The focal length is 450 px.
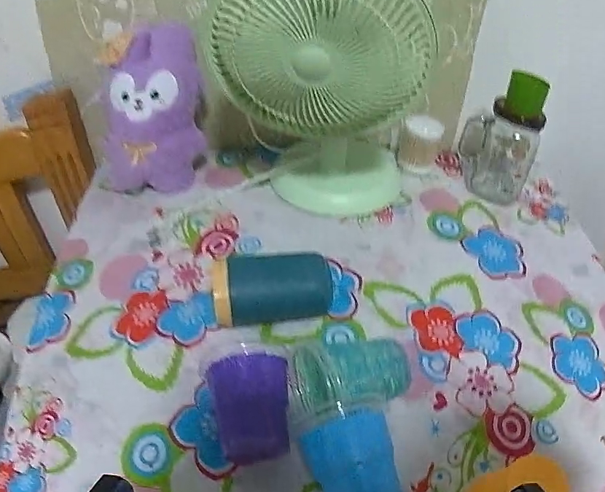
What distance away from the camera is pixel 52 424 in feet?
1.116

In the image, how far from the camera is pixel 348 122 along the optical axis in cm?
43.4

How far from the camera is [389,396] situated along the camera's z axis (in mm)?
335

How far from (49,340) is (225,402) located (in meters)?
0.234

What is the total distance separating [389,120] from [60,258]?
0.412 m

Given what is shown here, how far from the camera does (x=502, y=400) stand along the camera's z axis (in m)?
0.367

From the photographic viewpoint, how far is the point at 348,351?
33.1 centimetres

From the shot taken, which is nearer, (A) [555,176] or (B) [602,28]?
(B) [602,28]

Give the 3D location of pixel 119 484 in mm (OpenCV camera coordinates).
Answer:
(-45, 55, 90)

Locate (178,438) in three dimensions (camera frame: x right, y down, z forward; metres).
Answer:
(-0.105, 0.157, 0.339)

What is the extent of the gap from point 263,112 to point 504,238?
332mm

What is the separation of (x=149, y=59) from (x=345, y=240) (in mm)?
339

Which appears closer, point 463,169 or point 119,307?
point 119,307

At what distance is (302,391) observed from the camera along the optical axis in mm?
328

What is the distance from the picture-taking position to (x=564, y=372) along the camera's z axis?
390 mm

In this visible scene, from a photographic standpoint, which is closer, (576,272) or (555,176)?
(576,272)

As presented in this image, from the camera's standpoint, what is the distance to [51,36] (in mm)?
504

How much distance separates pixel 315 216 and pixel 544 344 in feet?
0.994

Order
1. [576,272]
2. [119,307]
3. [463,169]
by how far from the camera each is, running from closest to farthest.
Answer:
[119,307], [576,272], [463,169]

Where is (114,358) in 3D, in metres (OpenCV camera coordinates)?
(-0.183, 0.101, 0.396)

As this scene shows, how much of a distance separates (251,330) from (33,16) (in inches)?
20.63

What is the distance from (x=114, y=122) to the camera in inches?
20.93

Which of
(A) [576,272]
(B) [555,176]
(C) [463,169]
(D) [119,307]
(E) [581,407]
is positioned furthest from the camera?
(B) [555,176]
